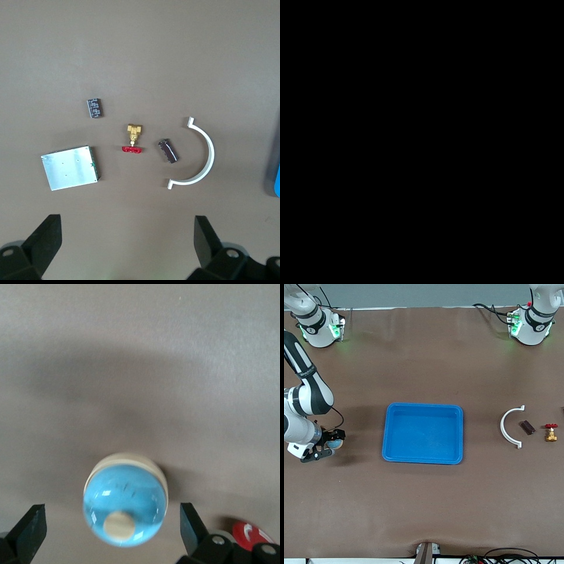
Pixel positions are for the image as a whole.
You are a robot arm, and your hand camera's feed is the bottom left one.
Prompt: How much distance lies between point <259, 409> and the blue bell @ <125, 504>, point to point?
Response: Around 108 mm.

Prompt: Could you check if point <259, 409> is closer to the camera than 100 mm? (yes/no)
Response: no

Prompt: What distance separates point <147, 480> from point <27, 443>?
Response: Somewhere around 100 mm.

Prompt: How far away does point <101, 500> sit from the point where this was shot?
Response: Close to 141 mm.

